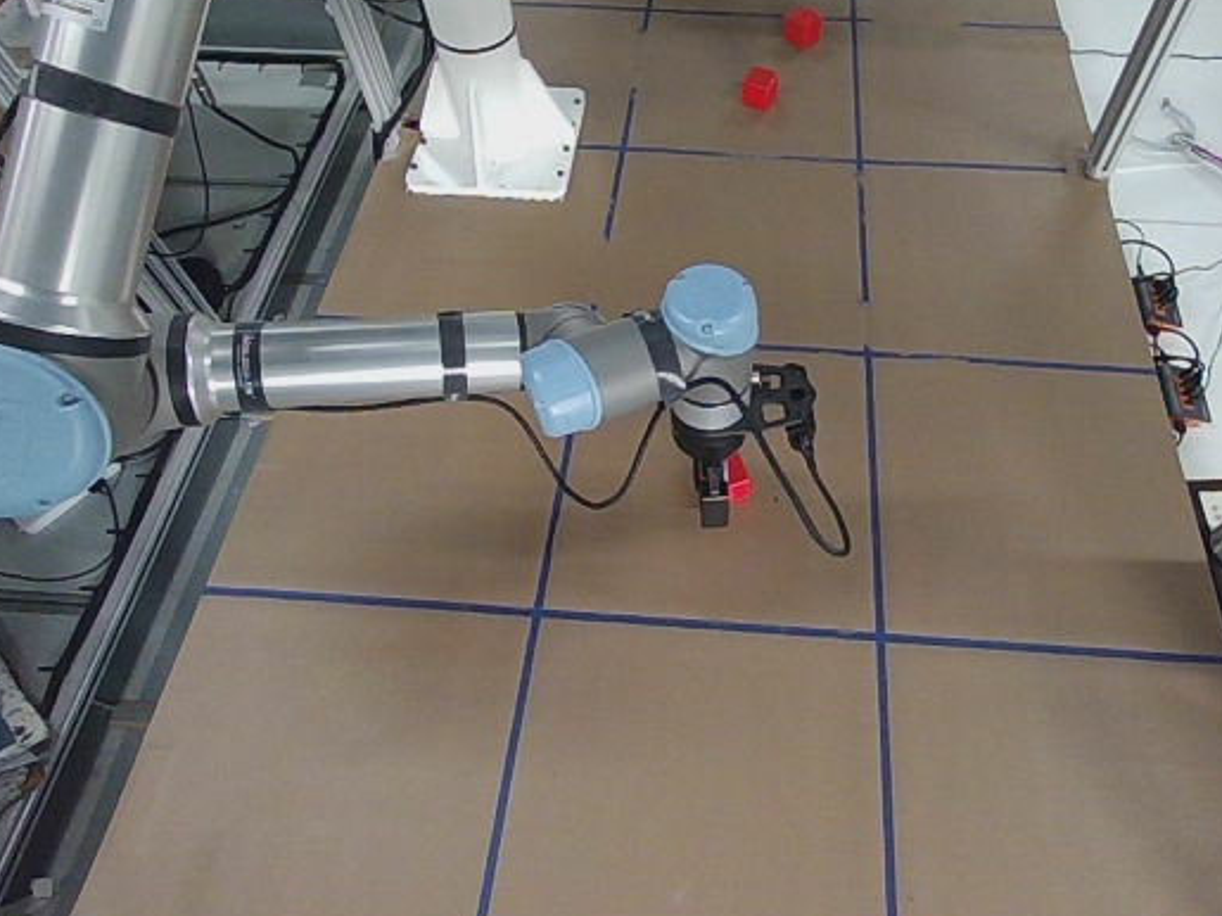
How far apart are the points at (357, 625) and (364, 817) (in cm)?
20.8
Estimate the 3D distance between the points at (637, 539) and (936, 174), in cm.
80.3
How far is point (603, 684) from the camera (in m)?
0.977
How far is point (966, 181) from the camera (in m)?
1.446
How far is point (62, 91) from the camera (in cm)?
53.1
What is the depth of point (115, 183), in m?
0.554
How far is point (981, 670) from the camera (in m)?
0.986
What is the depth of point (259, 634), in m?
1.011
